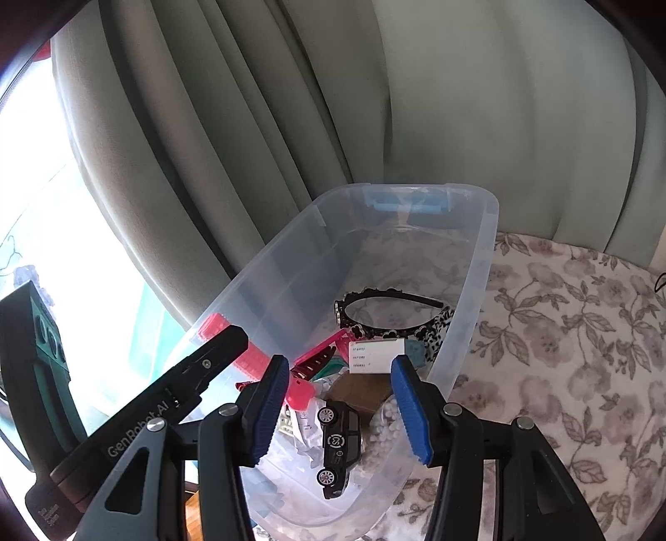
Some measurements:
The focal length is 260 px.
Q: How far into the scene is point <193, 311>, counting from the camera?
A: 10.1 in.
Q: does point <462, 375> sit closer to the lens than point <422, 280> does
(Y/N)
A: Y.
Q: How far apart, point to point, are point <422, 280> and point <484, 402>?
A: 7.9 in.
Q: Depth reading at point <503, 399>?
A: 8.4 in.
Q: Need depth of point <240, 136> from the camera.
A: 10.2 in.
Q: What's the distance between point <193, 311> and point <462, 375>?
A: 12.3 in.
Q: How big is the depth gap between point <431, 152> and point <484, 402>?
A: 3.9 in.
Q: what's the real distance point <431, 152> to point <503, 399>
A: 13.5 in.
